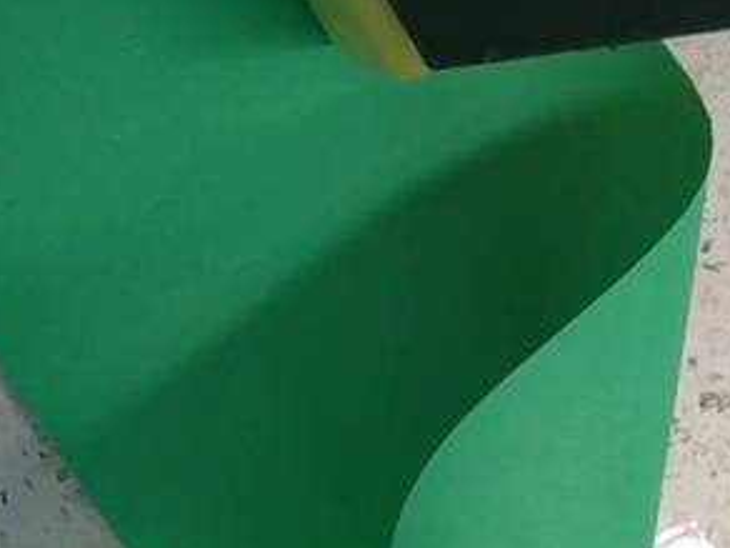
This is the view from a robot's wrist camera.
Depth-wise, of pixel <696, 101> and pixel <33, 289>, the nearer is pixel <33, 289>.
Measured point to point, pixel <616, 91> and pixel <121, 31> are 7 centimetres apart.
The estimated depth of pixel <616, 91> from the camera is 14 centimetres.
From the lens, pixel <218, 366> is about 12 centimetres away.
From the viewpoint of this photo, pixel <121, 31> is 12 centimetres away.
